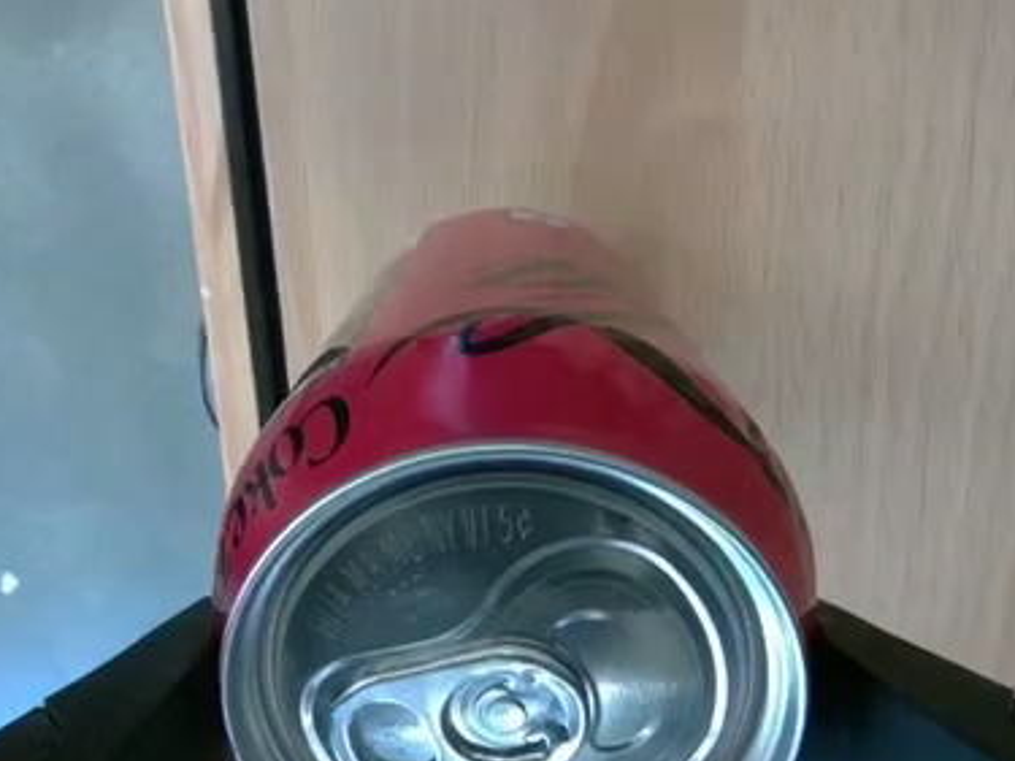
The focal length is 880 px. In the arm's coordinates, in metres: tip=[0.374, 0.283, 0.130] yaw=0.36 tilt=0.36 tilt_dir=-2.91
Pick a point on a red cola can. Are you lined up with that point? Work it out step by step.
Red cola can: pixel (515, 664)
Where the gripper would land: (503, 639)
Gap right in the picture ≈ 0.009 m
Gap up in the picture ≈ 0.012 m (measured in the arm's xy plane; from this camera angle, the point appears below the landing spot)
Picture right, in the arm's axes = (cos(yaw), sin(yaw)) = (cos(0.36), sin(0.36)) = (0.936, 0.352)
Picture up, in the arm's axes = (-sin(yaw), cos(yaw)) = (-0.352, 0.936)
Move = gap right × picture right + gap up × picture up = 0.009 × (0.936, 0.352) + 0.012 × (-0.352, 0.936) = (0.004, 0.014) m
Goal = tip + move = (0.374, 0.283) + (0.004, 0.014) = (0.378, 0.297) m
Length of the move = √(0.004² + 0.014²) = 0.015 m
Lined up (within 0.02 m)? 0.015 < 0.02, so yes
